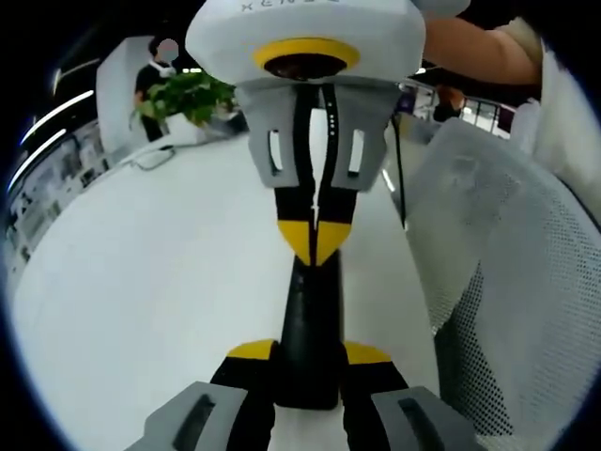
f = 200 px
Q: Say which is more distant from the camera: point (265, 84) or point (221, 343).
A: point (221, 343)
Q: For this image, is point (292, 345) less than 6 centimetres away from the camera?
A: No
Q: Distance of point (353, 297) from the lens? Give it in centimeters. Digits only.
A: 15.3
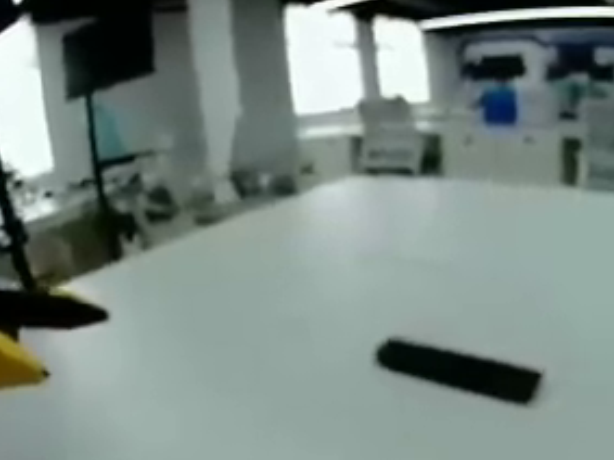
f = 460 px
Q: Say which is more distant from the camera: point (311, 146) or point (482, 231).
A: point (311, 146)
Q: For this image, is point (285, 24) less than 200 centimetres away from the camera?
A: No
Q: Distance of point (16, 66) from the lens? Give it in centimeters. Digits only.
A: 311.6
